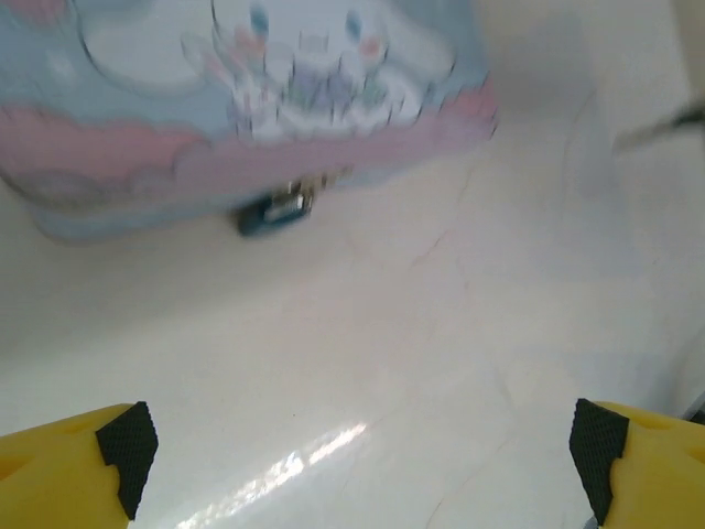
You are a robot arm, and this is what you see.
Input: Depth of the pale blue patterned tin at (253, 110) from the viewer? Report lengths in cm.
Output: 12.4
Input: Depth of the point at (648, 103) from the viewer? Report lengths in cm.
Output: 43.9
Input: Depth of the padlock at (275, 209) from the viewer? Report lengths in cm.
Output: 16.7
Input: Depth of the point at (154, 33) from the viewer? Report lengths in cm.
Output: 11.1
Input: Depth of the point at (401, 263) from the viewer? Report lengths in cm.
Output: 24.3
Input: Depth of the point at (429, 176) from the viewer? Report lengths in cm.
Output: 26.1
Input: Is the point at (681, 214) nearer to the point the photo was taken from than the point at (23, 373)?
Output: no
